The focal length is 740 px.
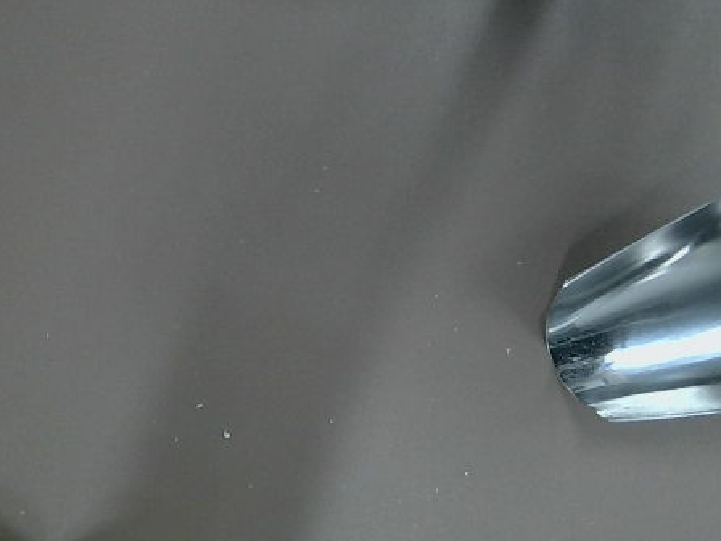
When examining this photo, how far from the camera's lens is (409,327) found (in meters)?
0.359

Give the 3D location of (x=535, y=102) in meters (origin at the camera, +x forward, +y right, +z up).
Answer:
(0.362, 0.085, 0.081)

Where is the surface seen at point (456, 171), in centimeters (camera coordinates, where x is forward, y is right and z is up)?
(36.2, 4.7, 4.8)

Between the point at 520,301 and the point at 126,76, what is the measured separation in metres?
0.222

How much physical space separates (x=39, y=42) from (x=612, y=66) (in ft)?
0.921

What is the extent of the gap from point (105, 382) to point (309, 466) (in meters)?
0.108

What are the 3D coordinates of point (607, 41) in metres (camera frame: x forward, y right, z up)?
(0.362, 0.120, 0.111)

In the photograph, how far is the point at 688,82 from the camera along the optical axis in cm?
35.8

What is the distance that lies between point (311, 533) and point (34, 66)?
26.6cm

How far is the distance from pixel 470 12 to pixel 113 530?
1.005 feet

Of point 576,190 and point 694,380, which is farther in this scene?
point 576,190

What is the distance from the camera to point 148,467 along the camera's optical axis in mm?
362

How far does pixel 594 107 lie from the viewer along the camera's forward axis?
0.360 m

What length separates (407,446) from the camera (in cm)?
35.6

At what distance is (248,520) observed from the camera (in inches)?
14.10

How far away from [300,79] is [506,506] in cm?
23.0

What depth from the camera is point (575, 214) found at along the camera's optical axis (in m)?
0.358

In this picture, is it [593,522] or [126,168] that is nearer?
[593,522]

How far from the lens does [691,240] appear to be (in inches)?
13.29

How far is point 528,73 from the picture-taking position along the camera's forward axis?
1.191 feet
